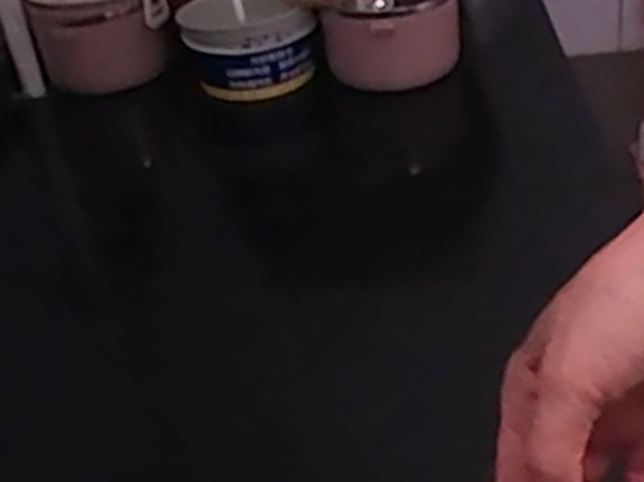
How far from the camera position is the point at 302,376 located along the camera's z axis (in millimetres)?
1350

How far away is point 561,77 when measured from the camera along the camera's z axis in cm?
135.7

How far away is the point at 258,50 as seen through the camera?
1.01 meters

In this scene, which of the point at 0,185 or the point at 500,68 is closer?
the point at 0,185

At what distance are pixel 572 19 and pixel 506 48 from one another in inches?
4.64

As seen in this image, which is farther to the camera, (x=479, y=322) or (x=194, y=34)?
(x=479, y=322)

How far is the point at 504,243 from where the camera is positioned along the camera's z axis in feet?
4.71

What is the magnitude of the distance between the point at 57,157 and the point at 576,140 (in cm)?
72.3

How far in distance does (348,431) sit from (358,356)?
4.30 inches

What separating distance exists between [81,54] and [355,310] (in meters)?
0.53

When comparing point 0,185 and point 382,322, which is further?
point 382,322

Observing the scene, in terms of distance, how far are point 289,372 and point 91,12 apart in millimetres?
534

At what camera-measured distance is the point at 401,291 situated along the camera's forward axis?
1413mm

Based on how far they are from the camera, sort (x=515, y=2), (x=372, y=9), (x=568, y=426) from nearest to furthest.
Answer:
(x=568, y=426)
(x=372, y=9)
(x=515, y=2)

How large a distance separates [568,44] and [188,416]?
697 millimetres

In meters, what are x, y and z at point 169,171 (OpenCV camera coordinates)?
(-0.160, -0.073, 1.069)

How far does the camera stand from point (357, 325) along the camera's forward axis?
139.2cm

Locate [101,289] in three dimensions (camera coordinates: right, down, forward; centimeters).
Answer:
(-22.5, 4.9, 105.1)

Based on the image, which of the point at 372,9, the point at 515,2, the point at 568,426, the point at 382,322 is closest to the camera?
the point at 568,426

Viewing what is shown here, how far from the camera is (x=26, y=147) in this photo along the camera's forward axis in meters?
1.04

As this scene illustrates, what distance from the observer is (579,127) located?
1.40 m

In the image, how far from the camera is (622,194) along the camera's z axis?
1.46 meters

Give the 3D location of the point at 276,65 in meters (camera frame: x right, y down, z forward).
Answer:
(-0.046, -0.180, 1.034)
